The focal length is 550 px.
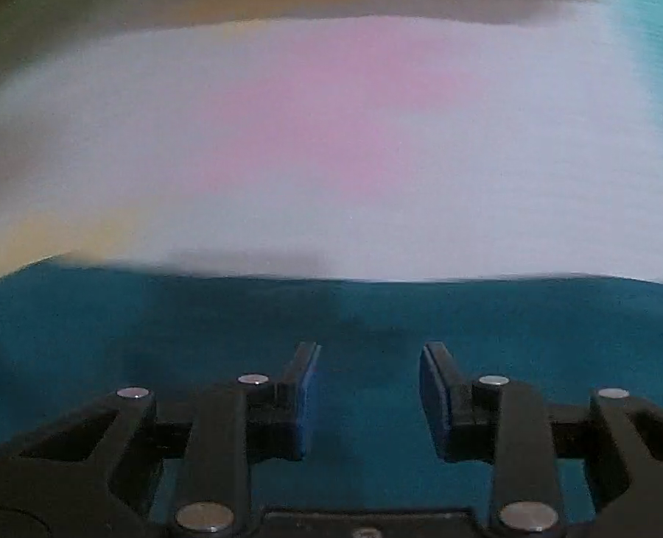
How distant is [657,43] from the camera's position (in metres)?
0.49

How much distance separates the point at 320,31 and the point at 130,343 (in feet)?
1.38

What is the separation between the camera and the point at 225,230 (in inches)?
15.33

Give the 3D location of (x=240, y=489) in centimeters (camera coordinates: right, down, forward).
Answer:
(-1.2, 2.8, 6.5)

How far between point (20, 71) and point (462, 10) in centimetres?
59.3

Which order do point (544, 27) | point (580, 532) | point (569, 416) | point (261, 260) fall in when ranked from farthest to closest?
1. point (544, 27)
2. point (261, 260)
3. point (569, 416)
4. point (580, 532)

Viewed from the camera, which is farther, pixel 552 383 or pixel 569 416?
pixel 552 383

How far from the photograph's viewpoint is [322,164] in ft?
1.38

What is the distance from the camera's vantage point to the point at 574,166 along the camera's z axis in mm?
383

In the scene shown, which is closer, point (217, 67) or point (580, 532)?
point (580, 532)

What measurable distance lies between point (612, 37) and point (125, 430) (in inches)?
23.82

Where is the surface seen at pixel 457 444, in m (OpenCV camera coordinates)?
(0.022, 0.032, 0.093)

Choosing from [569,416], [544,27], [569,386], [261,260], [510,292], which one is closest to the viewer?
[569,416]

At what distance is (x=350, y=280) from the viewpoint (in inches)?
13.56

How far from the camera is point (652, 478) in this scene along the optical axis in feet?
0.19

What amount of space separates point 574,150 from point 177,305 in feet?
1.02

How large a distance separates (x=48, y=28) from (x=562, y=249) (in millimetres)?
810

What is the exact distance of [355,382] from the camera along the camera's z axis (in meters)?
0.28

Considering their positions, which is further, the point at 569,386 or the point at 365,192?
the point at 365,192

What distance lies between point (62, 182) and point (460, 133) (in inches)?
14.00

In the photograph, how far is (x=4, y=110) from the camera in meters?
0.57

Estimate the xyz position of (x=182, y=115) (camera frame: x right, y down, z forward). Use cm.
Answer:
(-14.4, -14.4, 49.6)

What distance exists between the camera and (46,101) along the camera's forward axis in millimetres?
566
